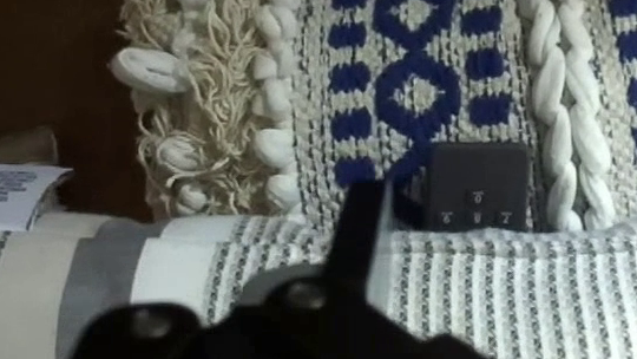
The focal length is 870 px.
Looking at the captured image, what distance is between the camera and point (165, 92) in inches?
16.75

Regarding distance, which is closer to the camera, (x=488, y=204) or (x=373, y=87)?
(x=488, y=204)

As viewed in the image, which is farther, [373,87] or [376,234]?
[373,87]

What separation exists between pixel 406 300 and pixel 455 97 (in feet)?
0.45

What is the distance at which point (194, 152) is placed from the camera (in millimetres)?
429

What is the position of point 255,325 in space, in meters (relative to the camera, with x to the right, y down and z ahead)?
(-0.008, 0.019, 0.117)

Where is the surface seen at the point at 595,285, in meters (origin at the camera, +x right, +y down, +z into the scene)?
(0.093, 0.036, 0.283)

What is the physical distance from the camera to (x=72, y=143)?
545mm

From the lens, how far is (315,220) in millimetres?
415

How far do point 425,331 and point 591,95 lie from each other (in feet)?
0.52

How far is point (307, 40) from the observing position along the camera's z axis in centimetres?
41.5

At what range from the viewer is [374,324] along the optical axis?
0.11 meters

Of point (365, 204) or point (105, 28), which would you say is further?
point (105, 28)

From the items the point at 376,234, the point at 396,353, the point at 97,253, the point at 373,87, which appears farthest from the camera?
the point at 373,87

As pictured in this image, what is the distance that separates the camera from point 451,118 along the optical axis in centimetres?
39.8

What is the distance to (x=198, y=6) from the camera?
433 millimetres

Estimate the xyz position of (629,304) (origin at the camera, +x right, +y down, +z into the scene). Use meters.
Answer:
(0.102, 0.041, 0.276)

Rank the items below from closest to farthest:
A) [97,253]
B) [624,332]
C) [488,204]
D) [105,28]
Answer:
[624,332], [97,253], [488,204], [105,28]

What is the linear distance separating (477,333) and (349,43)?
18.0 cm

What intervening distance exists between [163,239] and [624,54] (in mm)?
216

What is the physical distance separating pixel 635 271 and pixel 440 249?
6.7 cm

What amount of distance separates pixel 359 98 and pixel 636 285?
0.17m

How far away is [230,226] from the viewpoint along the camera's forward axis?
12.84 inches
